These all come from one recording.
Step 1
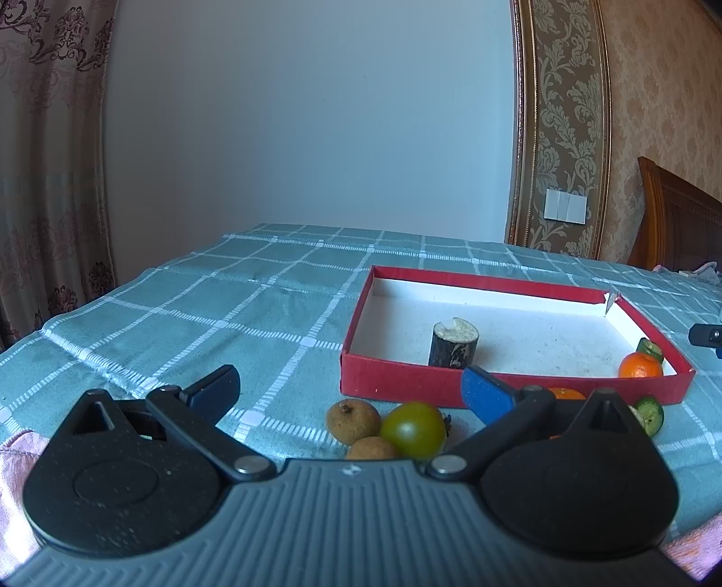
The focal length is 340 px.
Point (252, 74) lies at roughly 76.4 cm from the camera.
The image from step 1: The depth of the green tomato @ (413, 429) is 15.8 cm.
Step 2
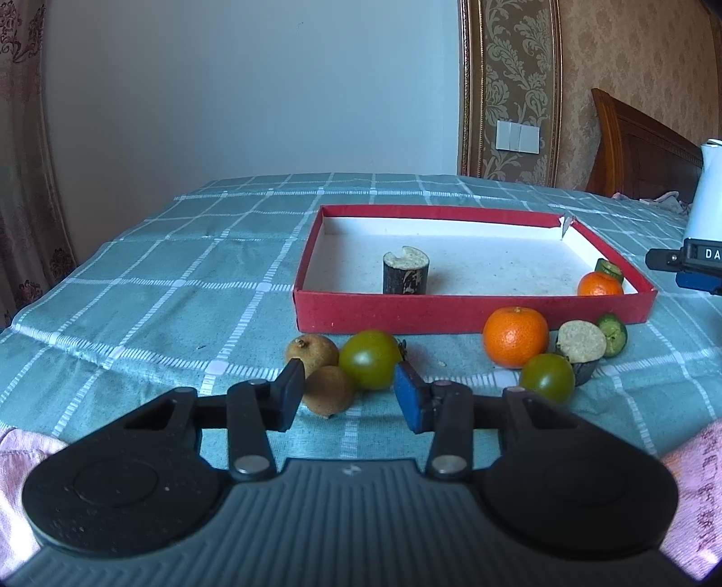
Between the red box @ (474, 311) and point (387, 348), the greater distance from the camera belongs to the red box @ (474, 311).
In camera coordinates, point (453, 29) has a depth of 69.4 cm.
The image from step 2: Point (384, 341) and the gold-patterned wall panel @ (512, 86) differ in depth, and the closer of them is point (384, 341).
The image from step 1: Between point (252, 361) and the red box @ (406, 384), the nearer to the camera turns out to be the red box @ (406, 384).
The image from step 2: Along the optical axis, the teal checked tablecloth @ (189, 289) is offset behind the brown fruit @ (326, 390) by 12.5 cm.
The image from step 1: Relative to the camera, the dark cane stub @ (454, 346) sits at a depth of 22.2 cm.
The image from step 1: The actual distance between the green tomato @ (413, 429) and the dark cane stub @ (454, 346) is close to 8.1 cm.
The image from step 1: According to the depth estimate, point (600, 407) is 7.3 cm from the camera.
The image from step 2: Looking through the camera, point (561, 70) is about 76.7 cm away.
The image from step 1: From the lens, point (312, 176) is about 86.8 cm away.
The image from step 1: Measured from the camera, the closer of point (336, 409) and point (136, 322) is point (336, 409).
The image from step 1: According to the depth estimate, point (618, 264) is 60.8 cm from the camera.
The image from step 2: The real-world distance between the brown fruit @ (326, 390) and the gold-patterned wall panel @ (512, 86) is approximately 101.6 cm.
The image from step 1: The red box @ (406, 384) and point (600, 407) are 13.6 cm apart.
